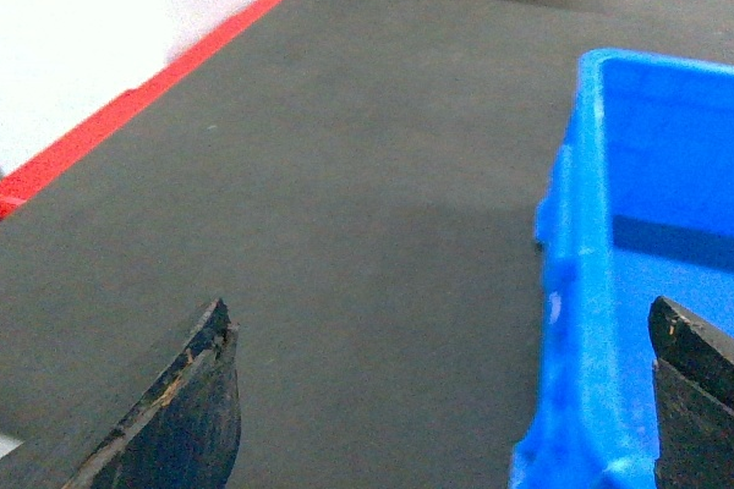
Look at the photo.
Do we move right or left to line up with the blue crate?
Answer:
right
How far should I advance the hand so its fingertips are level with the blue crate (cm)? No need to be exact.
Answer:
31
